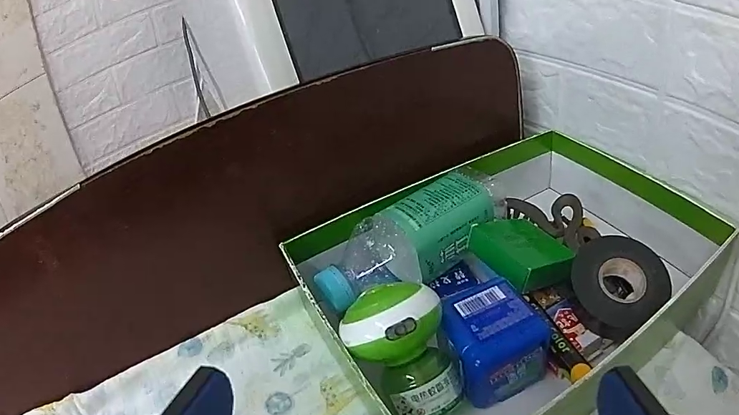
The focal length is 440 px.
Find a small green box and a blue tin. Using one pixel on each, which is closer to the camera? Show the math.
Small green box: pixel (519, 250), depth ≈ 28.9 cm
Blue tin: pixel (494, 340), depth ≈ 23.7 cm
Depths: 23.7 < 28.9
Answer: blue tin
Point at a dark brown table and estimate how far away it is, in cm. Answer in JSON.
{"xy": [132, 243], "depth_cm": 25.0}
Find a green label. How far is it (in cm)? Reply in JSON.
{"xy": [433, 222], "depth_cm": 29.6}
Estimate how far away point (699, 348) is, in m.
0.27
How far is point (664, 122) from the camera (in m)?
0.29
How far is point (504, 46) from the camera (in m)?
0.34
